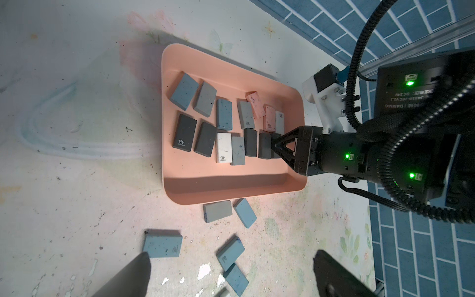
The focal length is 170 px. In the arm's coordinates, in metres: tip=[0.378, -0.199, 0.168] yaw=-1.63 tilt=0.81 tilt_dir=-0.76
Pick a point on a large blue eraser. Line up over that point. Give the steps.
Large blue eraser: at (245, 211)
Spot straight below the gripper: (166, 211)
Error right in the picture ≈ 0.125 m
Error up in the picture ≈ -0.012 m
Picture right, in the arm's axes = (cos(yaw), sin(yaw)) = (cos(-1.63), sin(-1.63)) = (-0.059, -0.998)
Picture up, in the arm's axes = (-sin(yaw), cos(yaw)) = (0.998, -0.059)
Move = error right · picture right + error up · picture up = 0.125 · (-0.059, -0.998) + (-0.012) · (0.998, -0.059) = (-0.019, -0.124) m
Goal = tip + move = (0.378, -0.199) + (-0.019, -0.124) = (0.359, -0.323) m
Distance to move = √((-0.019)² + (-0.124)²) = 0.125 m
Already lined up (within 0.02 m)? 0.125 ≥ 0.02, so no
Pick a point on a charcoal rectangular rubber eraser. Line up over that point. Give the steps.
Charcoal rectangular rubber eraser: at (187, 123)
Spot straight below the gripper: (166, 211)
Error right in the picture ≈ 0.019 m
Error up in the picture ≈ 0.114 m
Picture right, in the arm's axes = (cos(yaw), sin(yaw)) = (cos(-1.63), sin(-1.63)) = (-0.059, -0.998)
Picture up, in the arm's axes = (-sin(yaw), cos(yaw)) = (0.998, -0.059)
Move = error right · picture right + error up · picture up = 0.019 · (-0.059, -0.998) + 0.114 · (0.998, -0.059) = (0.113, -0.026) m
Goal = tip + move = (0.378, -0.199) + (0.113, -0.026) = (0.491, -0.225) m
Distance to move = √(0.113² + (-0.026)²) = 0.116 m
Already lined up (within 0.02 m)? 0.116 ≥ 0.02, so no
